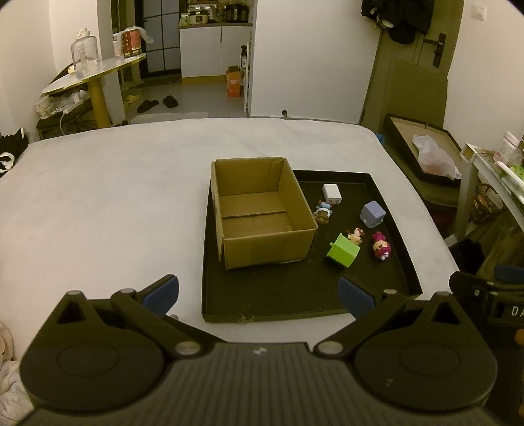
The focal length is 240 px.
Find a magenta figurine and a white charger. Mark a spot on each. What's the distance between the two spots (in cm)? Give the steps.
Magenta figurine: pixel (381, 249), depth ≈ 42.9 cm
White charger: pixel (331, 194), depth ≈ 53.3 cm
Difference in the image plane ≈ 13.5 cm
Depth difference = 53.3 - 42.9 = 10.4 cm
Straight-line distance = √(difference in the image plane² + depth difference²) = √(13.5² + 10.4²) = 17.0 cm
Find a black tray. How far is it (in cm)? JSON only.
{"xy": [278, 295], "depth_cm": 38.8}
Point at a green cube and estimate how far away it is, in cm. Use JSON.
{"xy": [343, 250], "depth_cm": 40.4}
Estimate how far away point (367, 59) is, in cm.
137.0
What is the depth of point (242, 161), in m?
0.470
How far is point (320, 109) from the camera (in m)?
1.704
